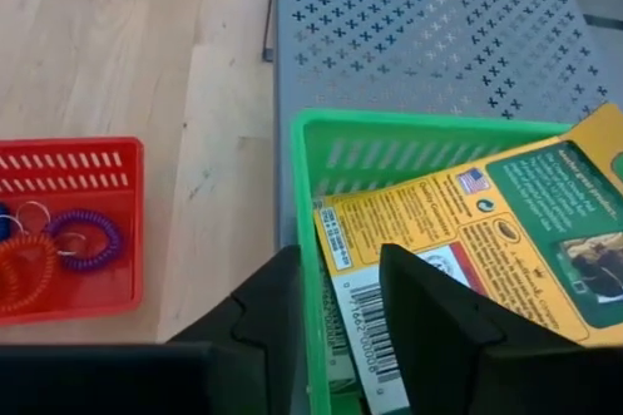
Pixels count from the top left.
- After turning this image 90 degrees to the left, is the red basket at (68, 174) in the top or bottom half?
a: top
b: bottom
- b
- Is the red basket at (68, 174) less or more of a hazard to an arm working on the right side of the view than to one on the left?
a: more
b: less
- b
